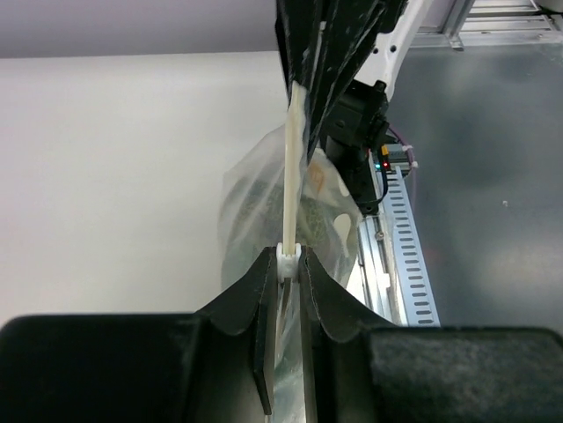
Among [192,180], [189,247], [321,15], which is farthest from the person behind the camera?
[192,180]

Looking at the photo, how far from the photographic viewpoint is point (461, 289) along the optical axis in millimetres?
441

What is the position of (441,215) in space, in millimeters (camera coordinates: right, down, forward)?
(222, 5, 489)

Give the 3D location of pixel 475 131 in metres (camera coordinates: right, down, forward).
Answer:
(0.313, -0.132, 0.563)

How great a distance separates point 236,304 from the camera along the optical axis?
8.6 centimetres

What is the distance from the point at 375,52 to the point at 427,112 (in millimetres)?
232

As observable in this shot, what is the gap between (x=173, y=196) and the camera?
0.50 m

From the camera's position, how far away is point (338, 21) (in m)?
0.13

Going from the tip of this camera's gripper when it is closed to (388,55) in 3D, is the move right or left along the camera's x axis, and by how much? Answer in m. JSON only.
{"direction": "right", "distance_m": 0.114}

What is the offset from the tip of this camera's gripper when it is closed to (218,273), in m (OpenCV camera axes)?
(-0.088, 0.060, 0.295)

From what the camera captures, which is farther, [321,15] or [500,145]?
[500,145]

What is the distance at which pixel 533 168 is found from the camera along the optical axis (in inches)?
20.83

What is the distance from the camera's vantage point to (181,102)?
0.58m

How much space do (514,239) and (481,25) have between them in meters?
0.48

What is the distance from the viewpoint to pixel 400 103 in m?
0.59

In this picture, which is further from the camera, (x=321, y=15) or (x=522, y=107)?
(x=522, y=107)

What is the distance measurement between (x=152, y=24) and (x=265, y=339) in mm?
701

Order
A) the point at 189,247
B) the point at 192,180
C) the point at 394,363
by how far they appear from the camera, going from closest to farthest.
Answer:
the point at 394,363, the point at 189,247, the point at 192,180

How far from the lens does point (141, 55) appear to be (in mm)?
636

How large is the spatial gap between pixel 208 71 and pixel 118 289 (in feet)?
1.32

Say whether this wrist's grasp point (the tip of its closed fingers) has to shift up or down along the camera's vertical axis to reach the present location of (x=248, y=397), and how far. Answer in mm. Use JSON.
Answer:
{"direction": "down", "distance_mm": 18}

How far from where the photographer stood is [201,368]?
0.133ft

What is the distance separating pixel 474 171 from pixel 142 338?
58.4cm

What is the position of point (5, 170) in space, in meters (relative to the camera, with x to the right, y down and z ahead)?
(-0.422, -0.062, 0.511)

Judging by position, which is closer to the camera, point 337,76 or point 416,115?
point 337,76

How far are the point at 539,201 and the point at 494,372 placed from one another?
591mm

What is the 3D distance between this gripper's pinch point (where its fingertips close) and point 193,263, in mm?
328
